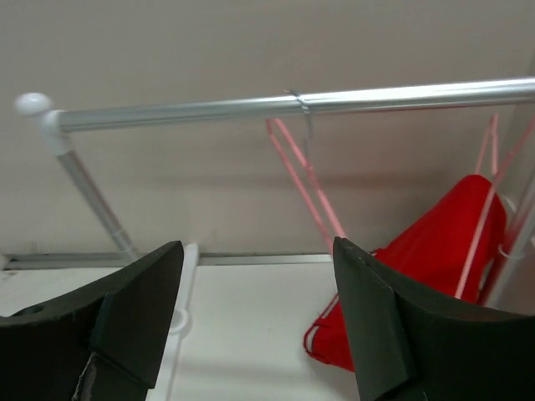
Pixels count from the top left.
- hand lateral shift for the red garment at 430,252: Right 8 in.
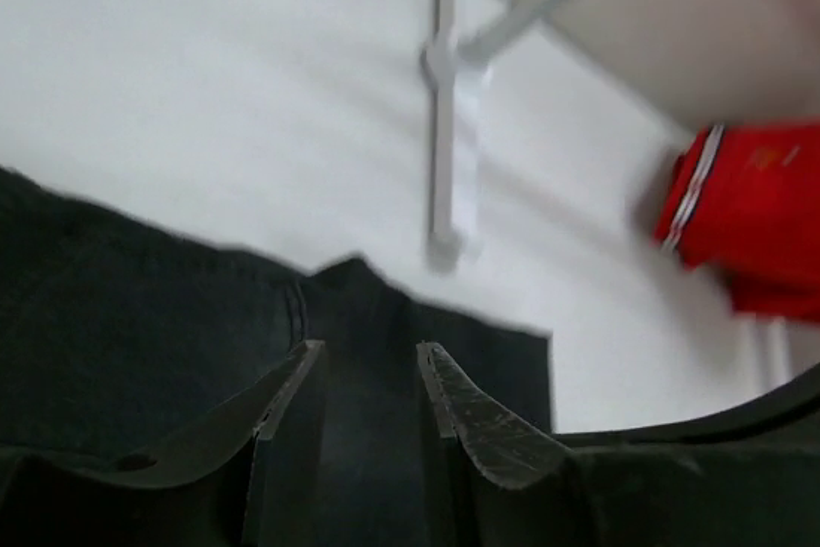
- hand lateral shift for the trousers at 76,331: Left 6 in.
